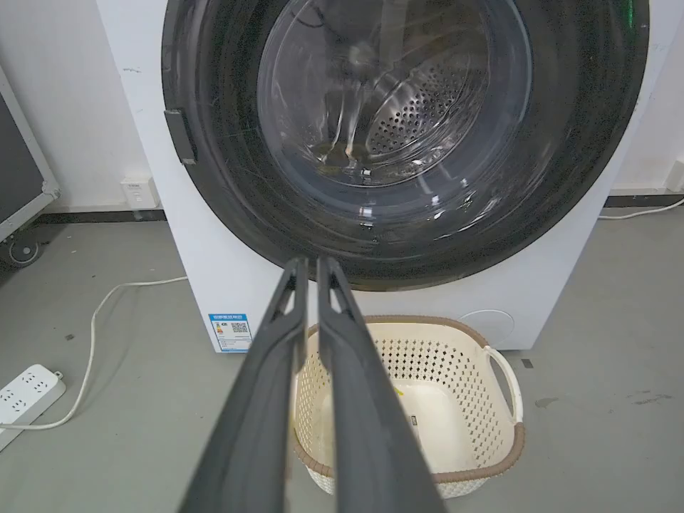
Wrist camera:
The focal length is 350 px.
Question: I'd like the distance from the camera to the spot at pixel <70, 291>.
Answer: 87.7 centimeters

Question: Of the spot at pixel <368, 141> and the spot at pixel <2, 370>, which is a longer way from the camera?
Answer: the spot at pixel <2, 370>

Question: Who is nearer to the camera, the spot at pixel <23, 113> or the spot at pixel <256, 244>?
Answer: the spot at pixel <256, 244>

Question: what is distance of the spot at pixel <608, 415> to the camera
Answer: 60.2 centimeters

Question: Give an estimate of the distance between the spot at pixel <23, 113> and the spot at pixel <2, 370>.
Answer: 72.0 centimeters

Question: I'd like the distance from the camera to the spot at pixel <546, 382>.
Answer: 65.4 centimeters

